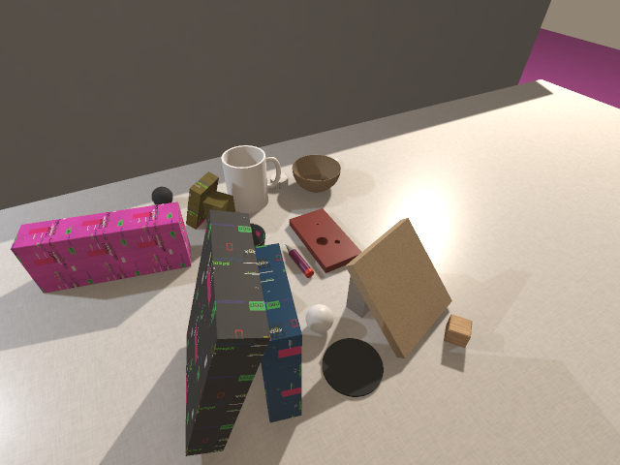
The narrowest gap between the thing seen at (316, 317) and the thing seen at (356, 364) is 0.02 m.
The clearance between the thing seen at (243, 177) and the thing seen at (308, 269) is 0.13 m.
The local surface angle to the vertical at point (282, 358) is 0°.
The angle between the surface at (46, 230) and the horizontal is 0°.
